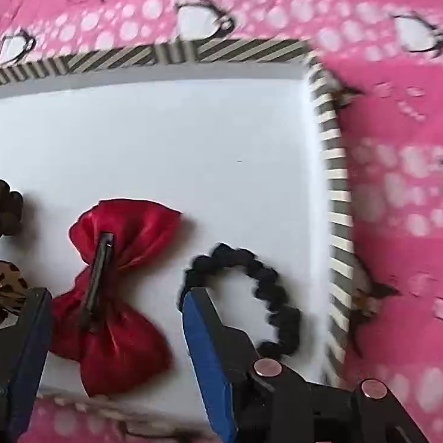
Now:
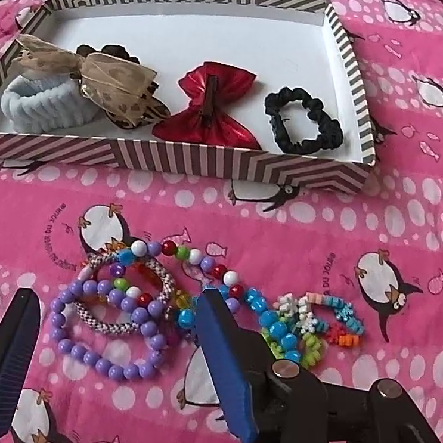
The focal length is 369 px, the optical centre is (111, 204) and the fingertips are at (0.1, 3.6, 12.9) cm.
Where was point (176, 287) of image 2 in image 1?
out of view
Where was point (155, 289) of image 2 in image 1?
out of view
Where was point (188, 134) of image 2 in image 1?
[65, 340]
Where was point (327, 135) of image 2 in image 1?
[278, 335]
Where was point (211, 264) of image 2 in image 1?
out of view
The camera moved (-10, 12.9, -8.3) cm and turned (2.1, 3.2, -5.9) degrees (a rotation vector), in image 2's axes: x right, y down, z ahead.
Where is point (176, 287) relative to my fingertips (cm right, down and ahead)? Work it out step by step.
Match in image 1: out of view, so can't triangulate
Depth by eye ≈ 21.6 cm
Right of the camera ≈ 3.9 cm
Down from the camera ≈ 5.0 cm
From the fingertips = (right, down, depth) - fingertips = (3.9, 5.0, 21.6) - (0.1, 3.6, 12.9) = (3.8, 1.4, 8.7) cm
Is that point where the fingertips would close? no
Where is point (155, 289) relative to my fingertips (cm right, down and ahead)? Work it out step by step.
Match in image 1: out of view, so can't triangulate
Depth by eye ≈ 21.8 cm
Right of the camera = (x - centre x) * depth / focal length = (155 - 111) * 21.8 / 369 = 2.6 cm
Down from the camera = (y - centre y) * depth / focal length = (289 - 204) * 21.8 / 369 = 5.0 cm
From the fingertips = (right, down, depth) - fingertips = (2.6, 5.0, 21.8) - (0.1, 3.6, 12.9) = (2.5, 1.4, 8.9) cm
Is that point where the fingertips would close? no
